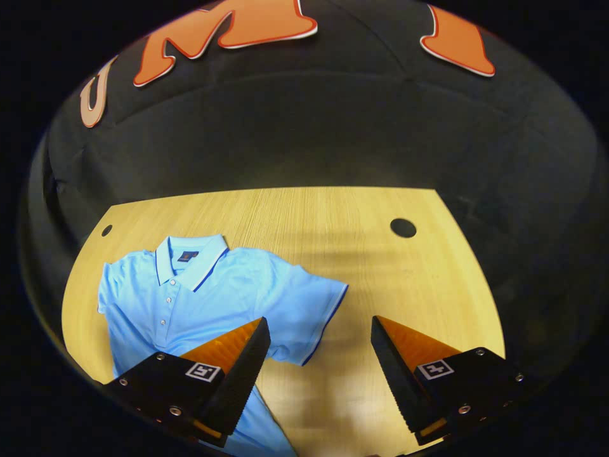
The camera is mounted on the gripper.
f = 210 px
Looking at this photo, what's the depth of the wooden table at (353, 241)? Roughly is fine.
14 in

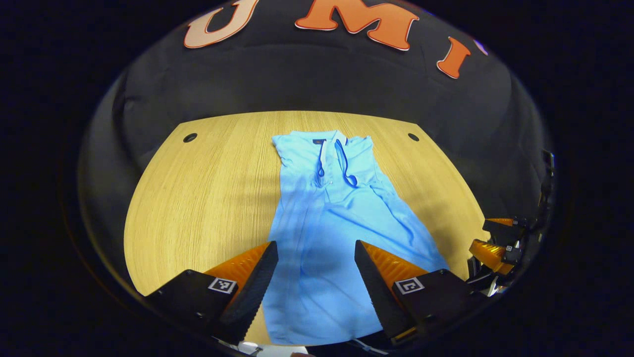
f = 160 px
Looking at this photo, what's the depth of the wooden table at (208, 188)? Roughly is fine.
12 in

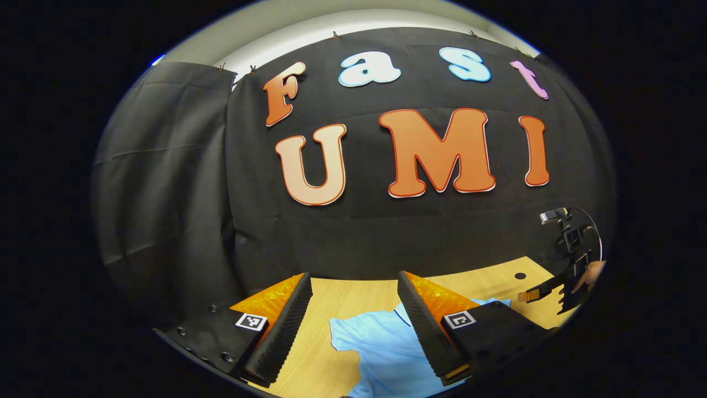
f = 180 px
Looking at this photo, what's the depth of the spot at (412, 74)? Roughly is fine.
19 in

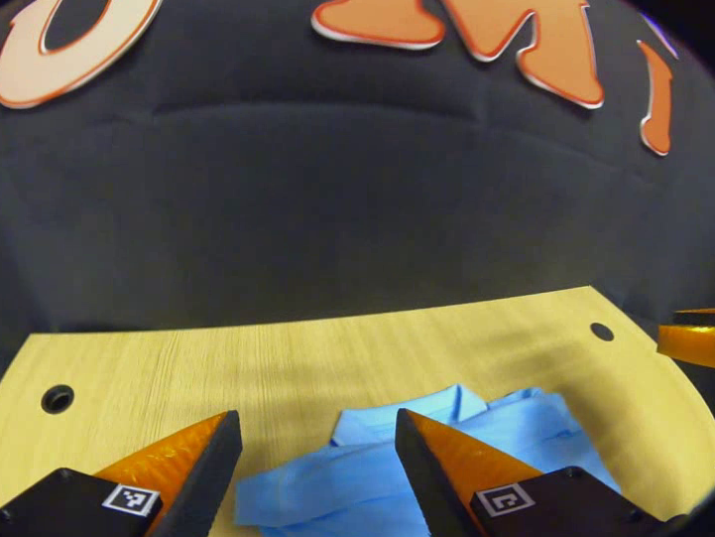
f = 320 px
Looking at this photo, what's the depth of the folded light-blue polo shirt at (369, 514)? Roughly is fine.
7 in

